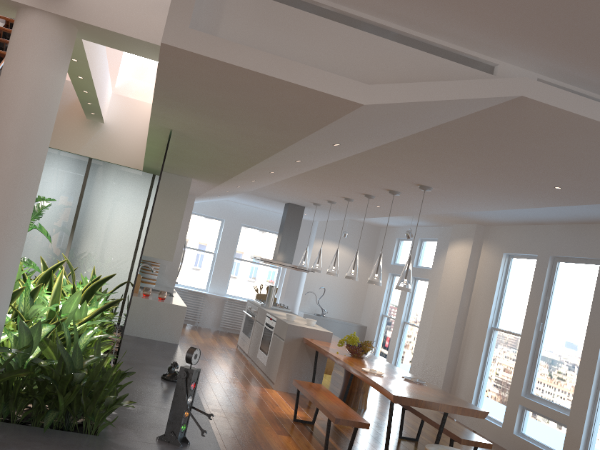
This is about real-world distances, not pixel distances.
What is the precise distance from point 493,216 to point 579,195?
10.6 ft

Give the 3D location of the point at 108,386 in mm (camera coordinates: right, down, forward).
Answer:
(-1188, 1002, 3927)

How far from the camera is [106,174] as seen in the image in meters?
7.73

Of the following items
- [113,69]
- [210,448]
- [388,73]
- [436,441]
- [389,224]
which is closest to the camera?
[388,73]

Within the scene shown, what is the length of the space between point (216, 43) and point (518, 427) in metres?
6.34

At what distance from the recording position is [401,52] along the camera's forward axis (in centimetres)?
292

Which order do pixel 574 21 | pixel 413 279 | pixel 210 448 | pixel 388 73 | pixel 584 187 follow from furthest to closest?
1. pixel 413 279
2. pixel 584 187
3. pixel 210 448
4. pixel 388 73
5. pixel 574 21

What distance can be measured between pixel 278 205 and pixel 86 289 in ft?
17.4

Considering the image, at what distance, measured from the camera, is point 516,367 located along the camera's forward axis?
297 inches

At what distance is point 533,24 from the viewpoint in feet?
8.57

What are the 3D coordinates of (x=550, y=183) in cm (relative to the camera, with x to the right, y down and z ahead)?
(181, -30, 457)

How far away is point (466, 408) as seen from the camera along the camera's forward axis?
205 inches

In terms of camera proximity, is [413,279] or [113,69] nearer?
[113,69]

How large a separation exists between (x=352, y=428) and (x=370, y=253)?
6316 millimetres

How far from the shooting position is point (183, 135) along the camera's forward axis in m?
4.55

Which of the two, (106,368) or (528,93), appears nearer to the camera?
(528,93)

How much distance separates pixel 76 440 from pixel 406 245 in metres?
8.87

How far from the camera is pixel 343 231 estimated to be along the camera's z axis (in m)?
11.8

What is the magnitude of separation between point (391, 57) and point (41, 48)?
1.92 m

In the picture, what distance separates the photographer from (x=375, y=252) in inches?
502

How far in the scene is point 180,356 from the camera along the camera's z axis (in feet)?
21.5

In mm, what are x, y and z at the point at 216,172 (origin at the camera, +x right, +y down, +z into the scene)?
(-826, -516, 6257)

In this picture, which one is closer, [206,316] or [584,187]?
[584,187]
